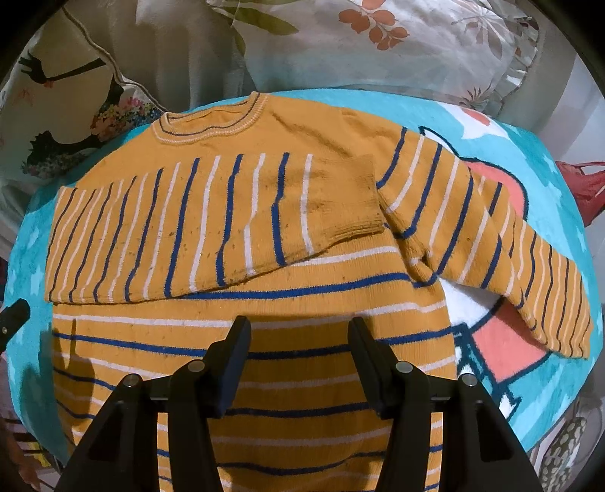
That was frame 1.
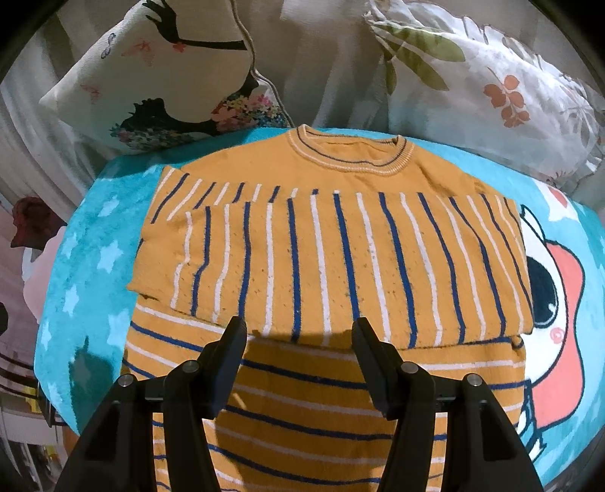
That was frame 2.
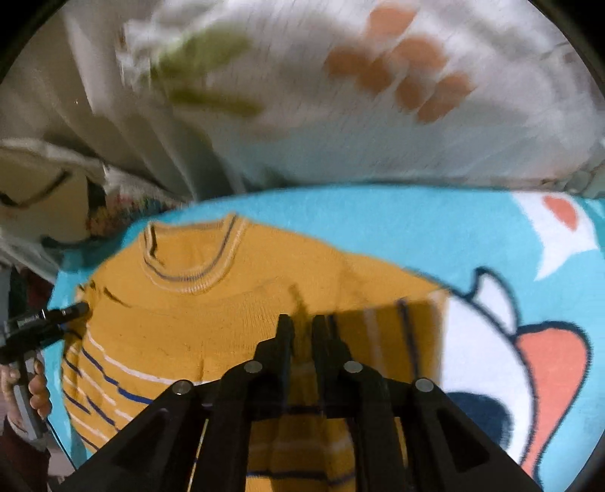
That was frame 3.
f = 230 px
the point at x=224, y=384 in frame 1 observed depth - 7.0 centimetres.
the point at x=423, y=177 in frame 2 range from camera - 22.0 centimetres.
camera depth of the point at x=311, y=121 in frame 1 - 20.1 centimetres.
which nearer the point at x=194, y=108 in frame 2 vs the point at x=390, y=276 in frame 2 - The point at x=390, y=276 in frame 2.
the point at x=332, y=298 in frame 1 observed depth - 14.8 centimetres.
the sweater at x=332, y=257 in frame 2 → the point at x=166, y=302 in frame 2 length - 14.4 centimetres.
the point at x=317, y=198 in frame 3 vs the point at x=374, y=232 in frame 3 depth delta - 2.9 centimetres.
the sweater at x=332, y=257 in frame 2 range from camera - 17.8 centimetres.
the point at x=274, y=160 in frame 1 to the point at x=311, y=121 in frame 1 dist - 6.5 centimetres.
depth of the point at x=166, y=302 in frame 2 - 17.3 centimetres.
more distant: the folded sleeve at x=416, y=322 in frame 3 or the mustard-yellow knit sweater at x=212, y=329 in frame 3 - The mustard-yellow knit sweater.
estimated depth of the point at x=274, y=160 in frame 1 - 18.2 centimetres.
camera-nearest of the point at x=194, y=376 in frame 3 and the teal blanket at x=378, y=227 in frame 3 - The point at x=194, y=376 in frame 3.
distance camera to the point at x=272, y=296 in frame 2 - 17.0 centimetres.
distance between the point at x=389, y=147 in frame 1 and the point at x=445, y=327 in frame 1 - 16.9 centimetres.
